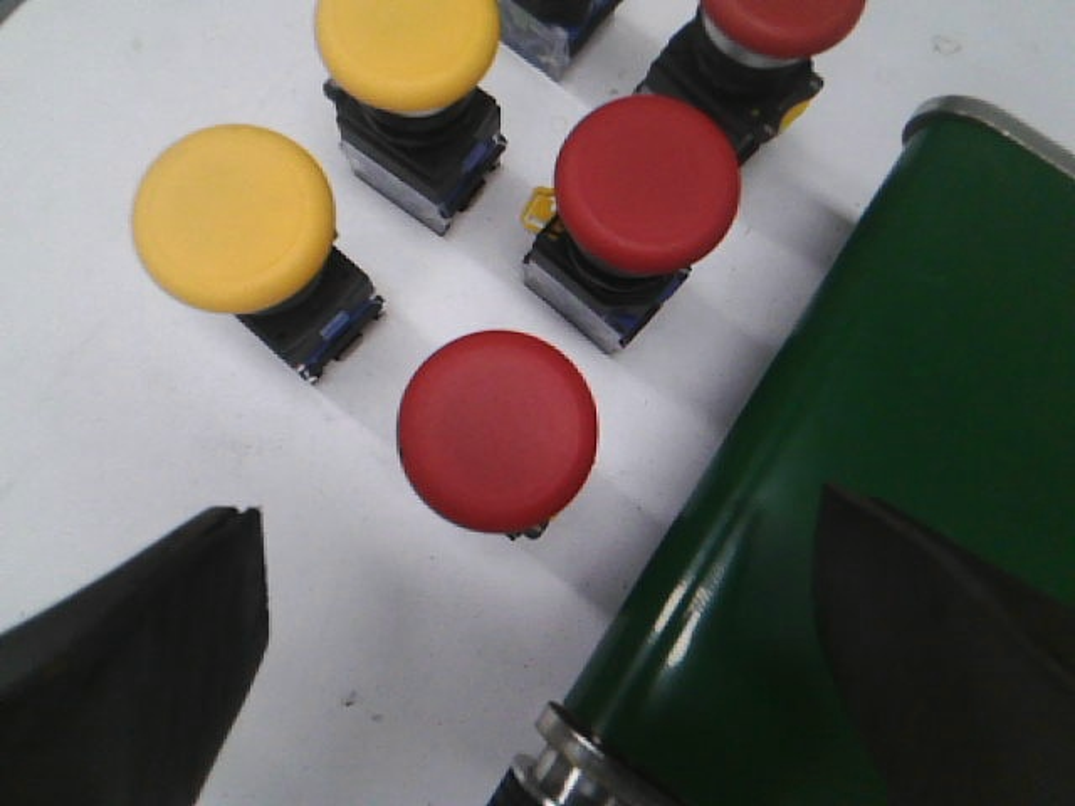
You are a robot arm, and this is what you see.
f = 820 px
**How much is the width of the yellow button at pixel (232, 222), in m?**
0.037

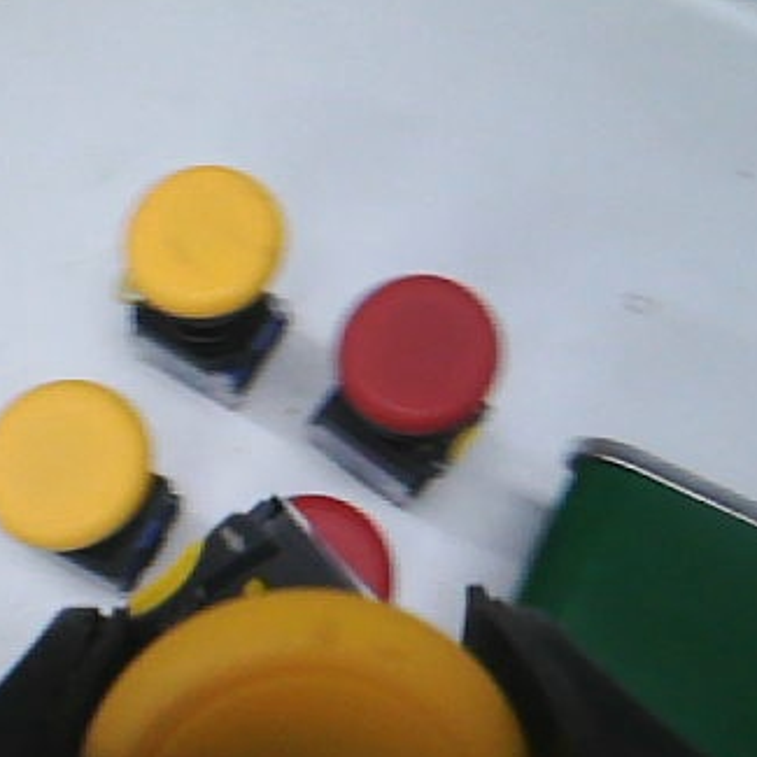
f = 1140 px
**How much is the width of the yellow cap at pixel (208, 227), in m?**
0.036

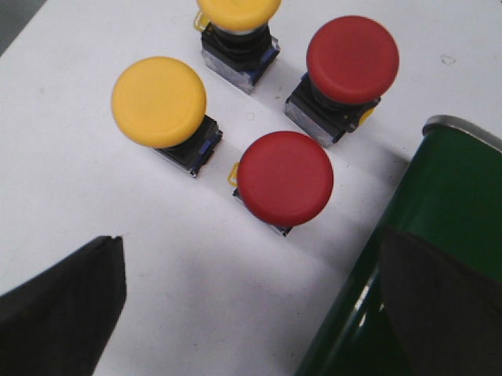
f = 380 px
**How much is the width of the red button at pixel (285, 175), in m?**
0.037

